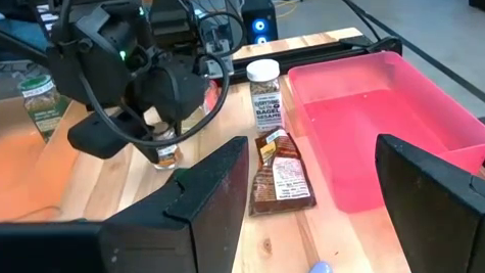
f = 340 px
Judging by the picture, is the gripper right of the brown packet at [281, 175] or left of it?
right
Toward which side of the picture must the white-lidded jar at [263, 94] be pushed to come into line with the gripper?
right
